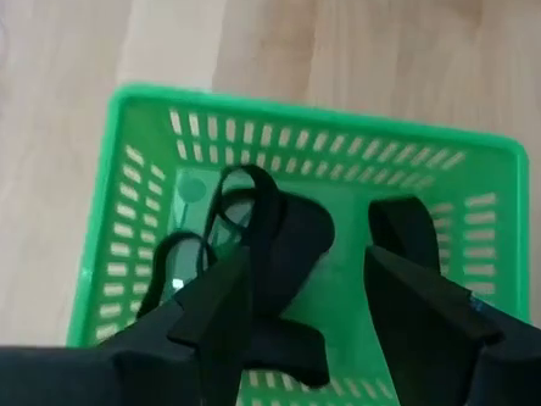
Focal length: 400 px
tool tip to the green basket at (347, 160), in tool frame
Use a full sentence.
The end effector reaches the green basket at (347, 160) with its fingertips after moving 21 millimeters right, 15 millimeters up and 66 millimeters forward.

